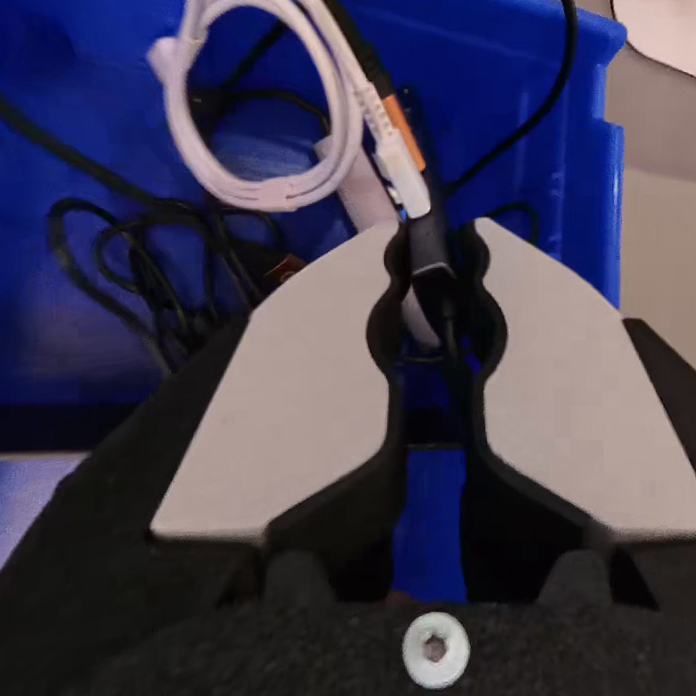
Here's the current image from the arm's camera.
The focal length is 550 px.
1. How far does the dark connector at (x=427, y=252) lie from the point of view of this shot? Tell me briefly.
About 11.5 centimeters.
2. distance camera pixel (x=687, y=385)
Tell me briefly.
That's 7.5 centimeters.
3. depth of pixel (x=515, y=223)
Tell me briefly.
It's 20.4 centimeters away.
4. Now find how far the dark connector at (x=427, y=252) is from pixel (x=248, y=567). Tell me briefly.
~7.0 centimeters
